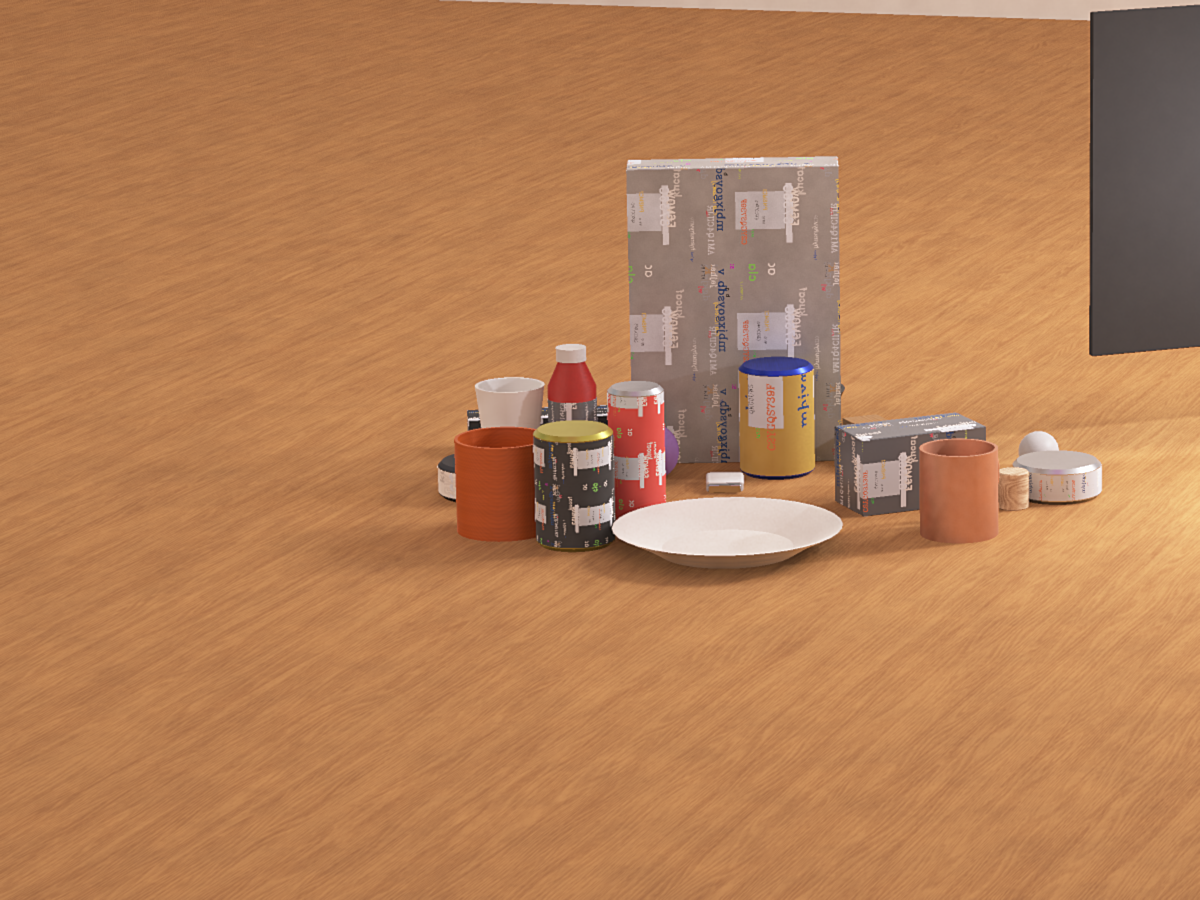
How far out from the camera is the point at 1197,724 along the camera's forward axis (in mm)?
3301

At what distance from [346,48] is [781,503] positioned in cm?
335.5

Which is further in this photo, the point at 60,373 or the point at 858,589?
the point at 60,373

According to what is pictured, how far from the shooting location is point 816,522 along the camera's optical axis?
3879 mm

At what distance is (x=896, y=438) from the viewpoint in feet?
12.97

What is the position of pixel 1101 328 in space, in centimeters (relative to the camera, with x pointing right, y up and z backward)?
(49.6, 12.0, -412.8)

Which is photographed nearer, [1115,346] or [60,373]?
[1115,346]

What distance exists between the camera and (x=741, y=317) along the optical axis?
13.607 ft

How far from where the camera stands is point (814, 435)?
4132 millimetres

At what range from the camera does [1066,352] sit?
4646 mm

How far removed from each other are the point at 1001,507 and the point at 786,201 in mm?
388

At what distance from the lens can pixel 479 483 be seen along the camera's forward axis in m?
3.90

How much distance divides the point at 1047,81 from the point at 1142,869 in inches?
147.10

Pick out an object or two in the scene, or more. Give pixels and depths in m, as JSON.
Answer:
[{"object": "box", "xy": [890, 460], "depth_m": 3.958}]

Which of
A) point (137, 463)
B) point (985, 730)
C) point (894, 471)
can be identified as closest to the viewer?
point (985, 730)

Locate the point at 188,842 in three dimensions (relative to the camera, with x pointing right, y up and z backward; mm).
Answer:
(-304, -290, -3081)

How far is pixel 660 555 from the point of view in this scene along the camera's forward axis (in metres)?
3.80

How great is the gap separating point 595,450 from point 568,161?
216.5 cm
